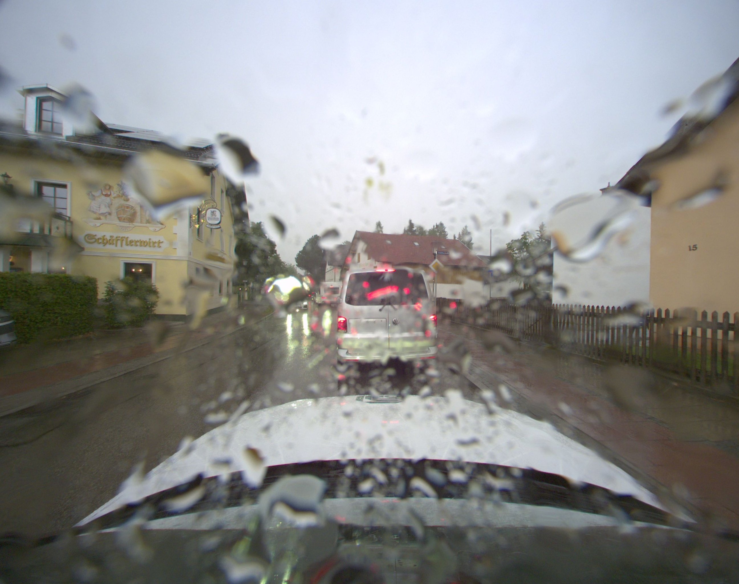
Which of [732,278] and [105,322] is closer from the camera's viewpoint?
[732,278]

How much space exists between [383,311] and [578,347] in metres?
4.33

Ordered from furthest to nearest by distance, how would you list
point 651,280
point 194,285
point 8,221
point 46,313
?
point 194,285
point 8,221
point 46,313
point 651,280

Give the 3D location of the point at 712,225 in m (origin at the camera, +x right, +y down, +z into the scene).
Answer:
(7.13, -1.36, 5.84)

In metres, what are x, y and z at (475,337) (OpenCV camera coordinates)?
(3.02, 1.39, 8.25)

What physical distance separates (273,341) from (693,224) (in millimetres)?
11034

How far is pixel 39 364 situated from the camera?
583 centimetres

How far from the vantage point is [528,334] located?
7394 mm

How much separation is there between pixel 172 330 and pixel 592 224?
27565 millimetres

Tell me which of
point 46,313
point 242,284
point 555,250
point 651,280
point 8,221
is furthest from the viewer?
point 242,284

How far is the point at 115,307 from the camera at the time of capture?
9707 mm

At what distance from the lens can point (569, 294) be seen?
731 inches

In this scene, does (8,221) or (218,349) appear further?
(8,221)

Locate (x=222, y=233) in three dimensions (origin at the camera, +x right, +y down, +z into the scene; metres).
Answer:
(-10.58, -3.92, 19.24)

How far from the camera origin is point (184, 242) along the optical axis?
39.8 feet

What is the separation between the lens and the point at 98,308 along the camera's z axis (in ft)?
31.6

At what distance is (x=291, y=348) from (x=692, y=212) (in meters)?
10.1

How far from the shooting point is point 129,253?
37.9 ft

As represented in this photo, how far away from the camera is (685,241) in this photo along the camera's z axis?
20.5 ft

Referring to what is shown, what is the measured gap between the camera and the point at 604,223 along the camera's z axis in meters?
17.0

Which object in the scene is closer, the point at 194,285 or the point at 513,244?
the point at 194,285

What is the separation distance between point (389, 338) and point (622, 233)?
18844 millimetres

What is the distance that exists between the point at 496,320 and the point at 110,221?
50.5 feet
